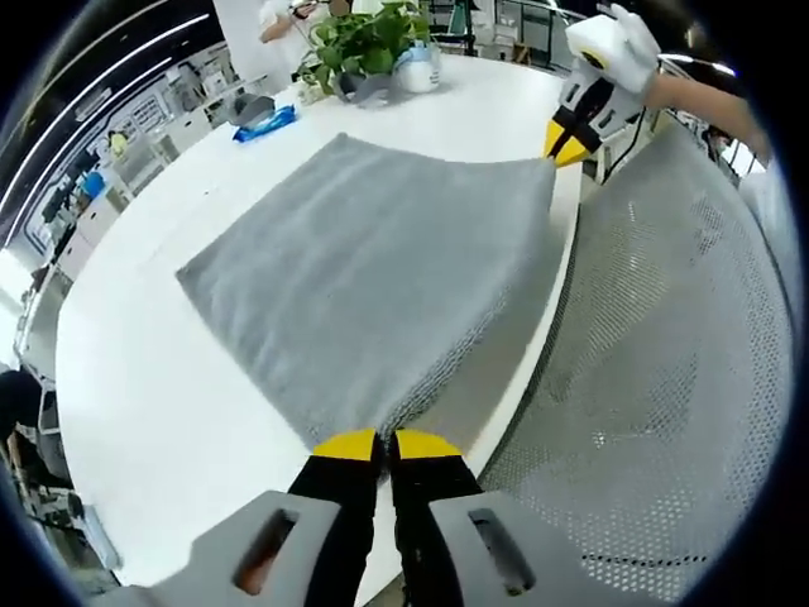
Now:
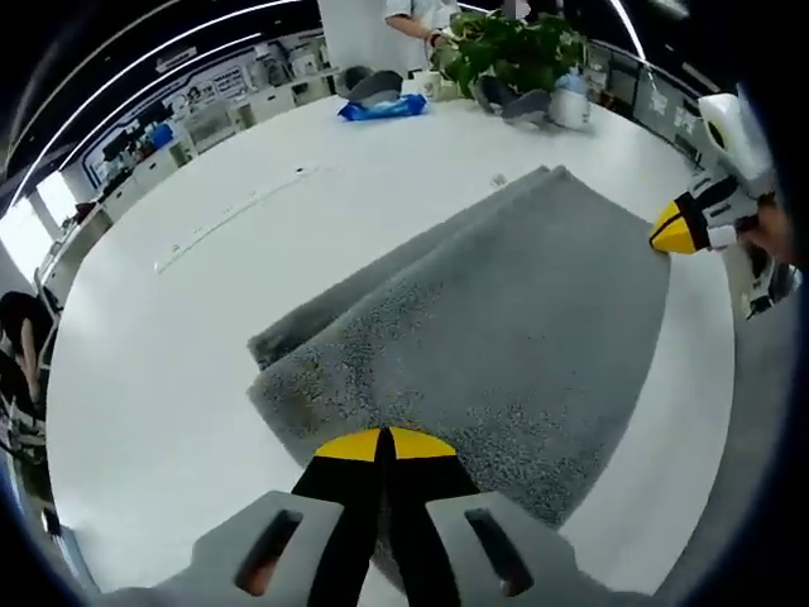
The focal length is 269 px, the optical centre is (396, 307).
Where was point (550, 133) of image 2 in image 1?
[402, 102]
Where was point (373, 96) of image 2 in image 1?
[254, 119]
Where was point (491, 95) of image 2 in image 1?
[345, 87]
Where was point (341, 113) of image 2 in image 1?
[235, 137]
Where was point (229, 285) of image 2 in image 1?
[176, 271]
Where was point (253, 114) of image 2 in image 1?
[174, 144]
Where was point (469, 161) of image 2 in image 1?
[311, 152]
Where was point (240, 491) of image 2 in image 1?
[186, 361]
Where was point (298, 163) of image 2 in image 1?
[208, 187]
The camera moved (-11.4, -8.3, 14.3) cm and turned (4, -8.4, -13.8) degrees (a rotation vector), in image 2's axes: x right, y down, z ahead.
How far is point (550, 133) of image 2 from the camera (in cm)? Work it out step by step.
In image 1: (402, 102)
Lens distortion: too large to triangulate
Estimated depth ≈ 37.4 cm
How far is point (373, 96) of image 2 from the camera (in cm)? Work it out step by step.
In image 1: (254, 119)
Lens distortion: too large to triangulate
Estimated depth ≈ 39.5 cm
